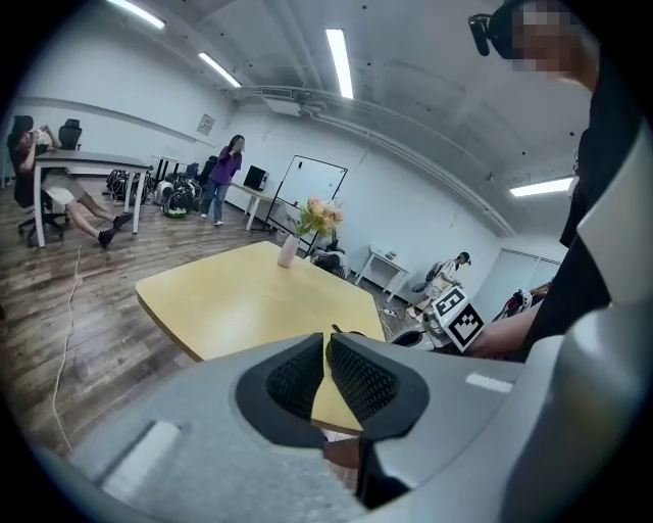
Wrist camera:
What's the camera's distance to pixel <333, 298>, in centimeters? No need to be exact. About 56cm.
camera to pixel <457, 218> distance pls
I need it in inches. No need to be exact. About 113in.
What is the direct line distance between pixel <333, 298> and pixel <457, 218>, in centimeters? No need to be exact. About 396cm.
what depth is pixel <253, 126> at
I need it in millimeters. About 3430mm.
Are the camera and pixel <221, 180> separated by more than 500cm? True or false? False.
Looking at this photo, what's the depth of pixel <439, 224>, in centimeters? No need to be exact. About 299cm.
